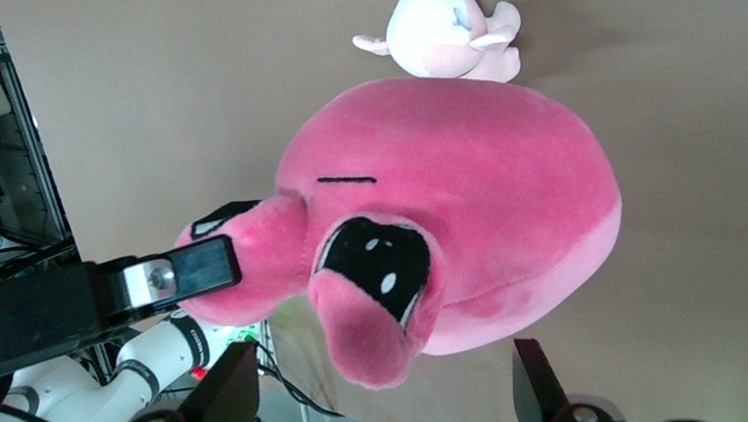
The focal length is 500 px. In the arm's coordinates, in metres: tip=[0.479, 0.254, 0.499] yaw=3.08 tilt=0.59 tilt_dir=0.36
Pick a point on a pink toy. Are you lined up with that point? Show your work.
Pink toy: pixel (438, 211)
Going straight down, the gripper lands at: (421, 316)
Offset right in the image ≈ -0.013 m (measured parallel to the ground, though from here the point appears right of the landing spot)
Offset up in the image ≈ 0.023 m
Image right, in the arm's axes = (cos(yaw), sin(yaw)) = (cos(3.08), sin(3.08)) = (-0.998, 0.062)
Image up, in the arm's axes = (-sin(yaw), cos(yaw)) = (-0.062, -0.998)
Move = offset right × image right + offset up × image up = -0.013 × (-0.998, 0.062) + 0.023 × (-0.062, -0.998) = (0.012, -0.024) m
Target = tip + move = (0.479, 0.254) + (0.012, -0.024) = (0.491, 0.230) m
Length of the move = √(0.012² + (-0.024)²) = 0.027 m
Lined up (within 0.02 m)? 0.027 ≥ 0.02, so no
